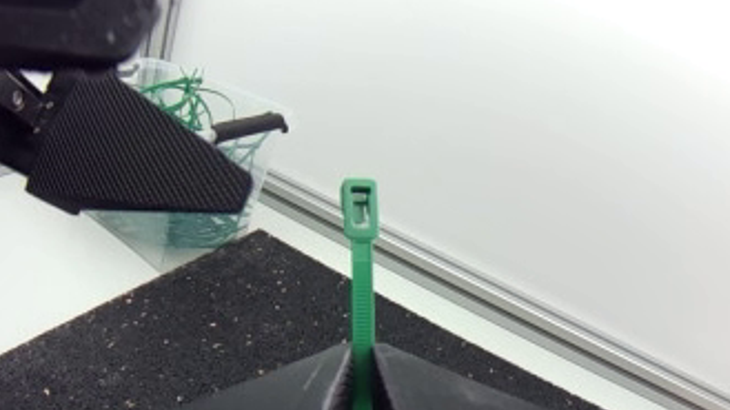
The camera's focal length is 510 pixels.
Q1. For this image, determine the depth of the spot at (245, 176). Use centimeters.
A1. Approx. 13.4 cm

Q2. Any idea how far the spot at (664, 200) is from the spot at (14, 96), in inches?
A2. Approx. 23.9 in

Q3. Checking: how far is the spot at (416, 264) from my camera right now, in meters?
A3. Approx. 0.652 m

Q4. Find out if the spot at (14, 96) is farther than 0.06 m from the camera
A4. Yes

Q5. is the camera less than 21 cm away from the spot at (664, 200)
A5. No

